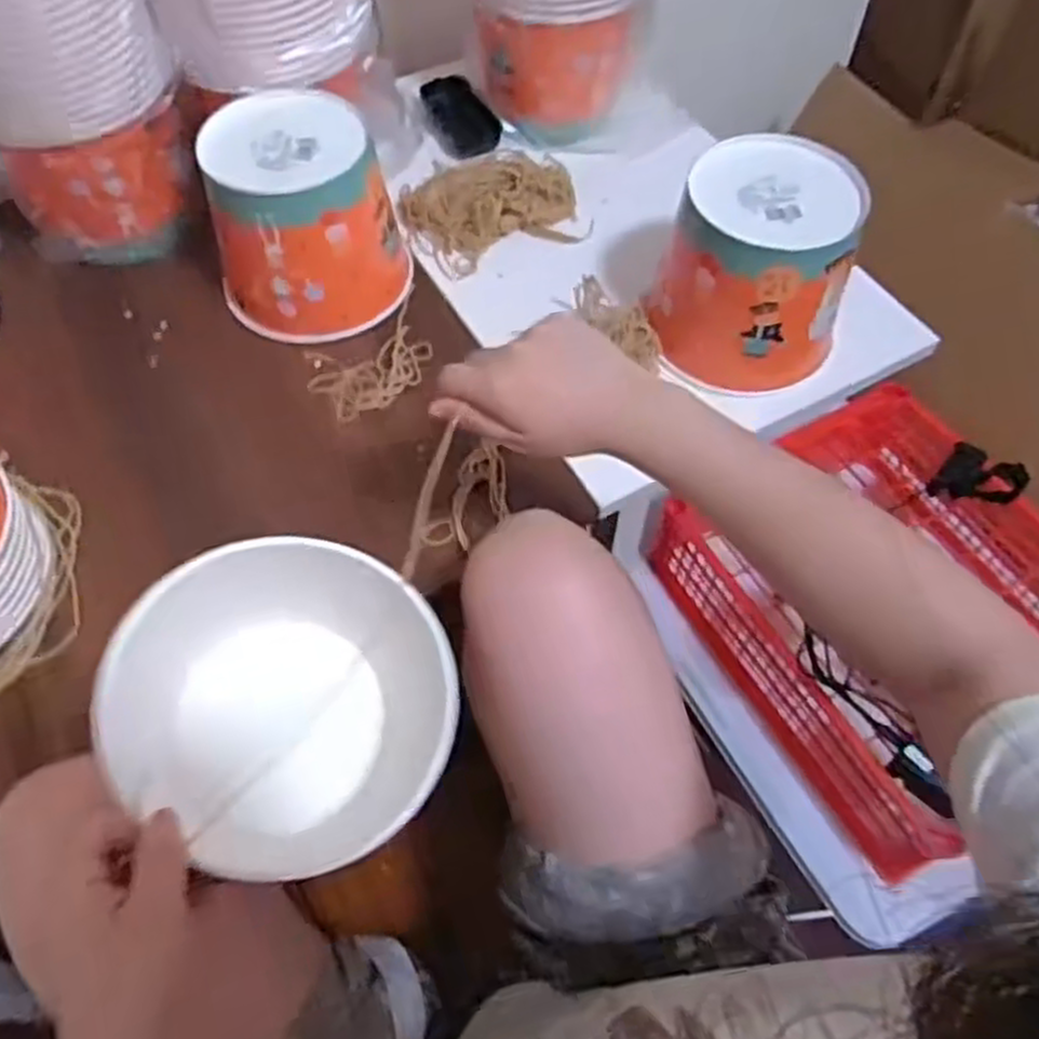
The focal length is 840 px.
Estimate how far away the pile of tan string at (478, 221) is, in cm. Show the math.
Endpoints: (407, 235), (572, 182)
Real size ≈ 15.6 cm
Size in the image = √((572 − 407)² + (235 − 182)²) = 173 px
Distance = focal length × real size ÷ size in the image = 840 × 15.6 ÷ 173 = 75.7 cm
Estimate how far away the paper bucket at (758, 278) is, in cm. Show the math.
Endpoints: (792, 135), (719, 390)
Real size ≈ 20.4 cm
Size in the image = √((792 − 719)² + (390 − 135)²) = 265 px
Distance = focal length × real size ÷ size in the image = 840 × 20.4 ÷ 265 = 64.7 cm
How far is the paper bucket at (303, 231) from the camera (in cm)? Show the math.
Endpoints: (275, 90), (328, 342)
Real size ≈ 20.9 cm
Size in the image = √((328 − 275)² + (342 − 90)²) = 258 px
Distance = focal length × real size ÷ size in the image = 840 × 20.9 ÷ 258 = 68.0 cm
